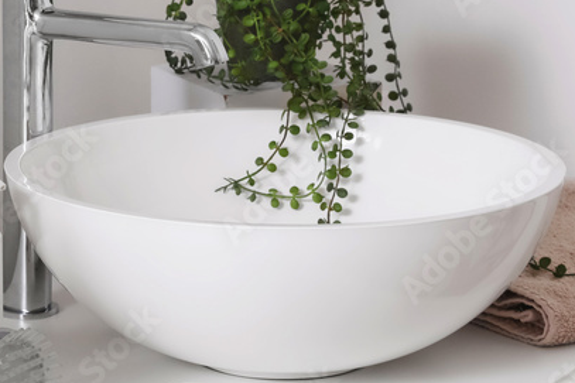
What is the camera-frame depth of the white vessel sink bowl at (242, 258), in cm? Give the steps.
Edges: (10, 202), (559, 202)
Actual size across the view: about 37.7 cm
Size in pixels = 559 - 10 = 549 px
Focal length: about 1320 px
Depth = focal length * actual size / size in pixels = 1320 * 37.7 / 549 = 90.6 cm
